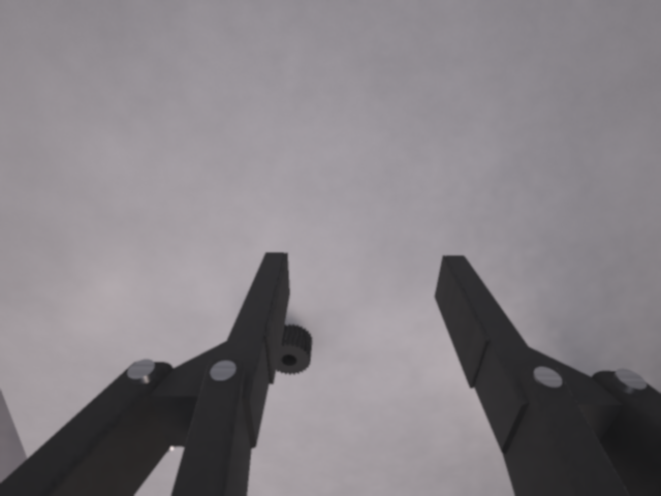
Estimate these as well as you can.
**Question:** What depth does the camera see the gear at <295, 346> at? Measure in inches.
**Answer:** 9.9 in.

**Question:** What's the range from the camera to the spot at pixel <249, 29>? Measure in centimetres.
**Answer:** 17.4 cm.

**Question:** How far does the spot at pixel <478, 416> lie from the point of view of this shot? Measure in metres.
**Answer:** 0.321 m.

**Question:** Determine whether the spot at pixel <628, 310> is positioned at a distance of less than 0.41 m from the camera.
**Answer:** Yes.

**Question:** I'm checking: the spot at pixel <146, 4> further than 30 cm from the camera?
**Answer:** No.

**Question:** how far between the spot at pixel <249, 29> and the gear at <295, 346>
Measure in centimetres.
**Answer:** 19.6 cm.

